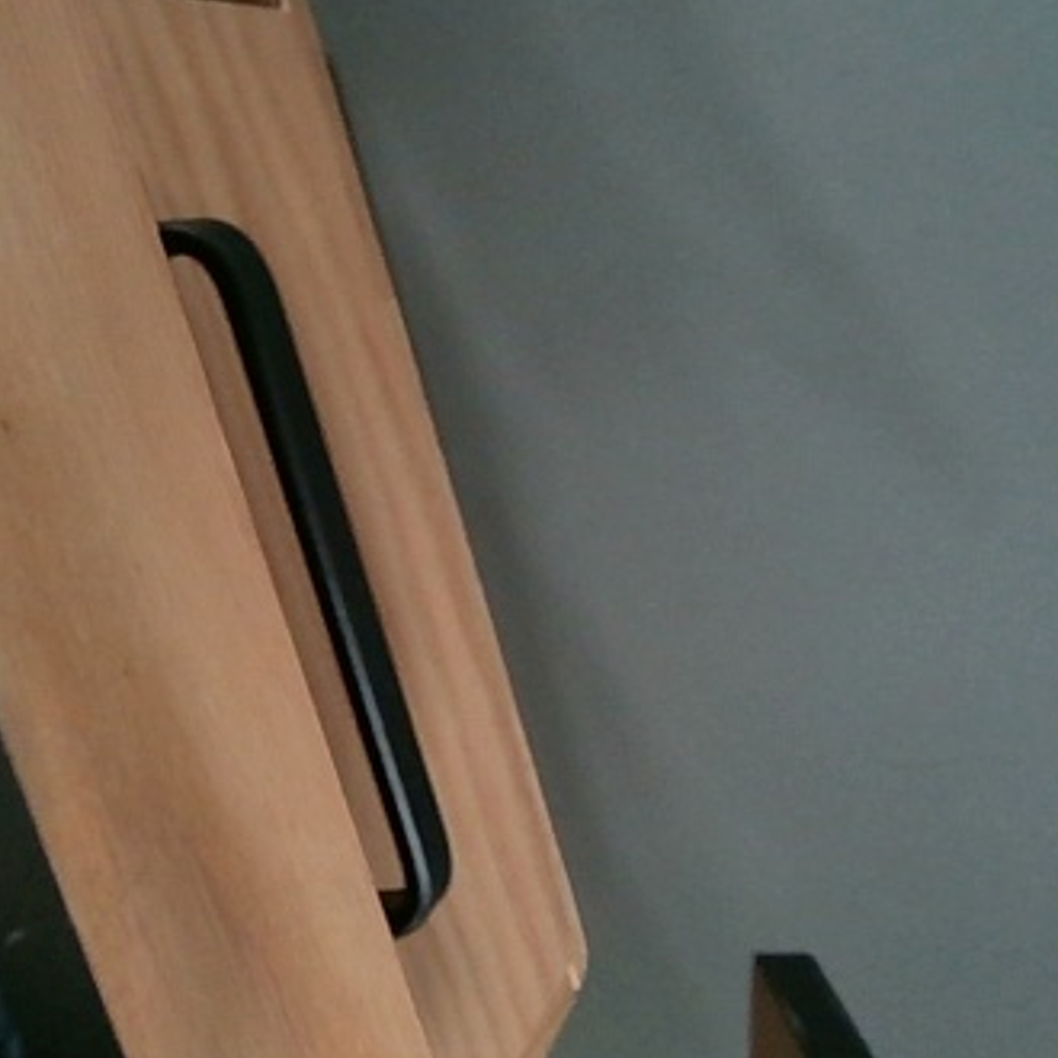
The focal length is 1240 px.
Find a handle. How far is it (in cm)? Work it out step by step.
Position in the image: (226, 254)
Edges: (205, 219), (434, 910)
Size in the image = sqrt((434 - 205)**2 + (910 - 219)**2) = 728 px
Physical size ~ 16.2 cm
Distance from the camera = focal length * physical size / size in the image = 1240 * 16.2 / 728 = 27.6 cm
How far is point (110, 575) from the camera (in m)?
0.17
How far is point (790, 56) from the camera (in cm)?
31.7
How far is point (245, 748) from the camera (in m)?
0.19
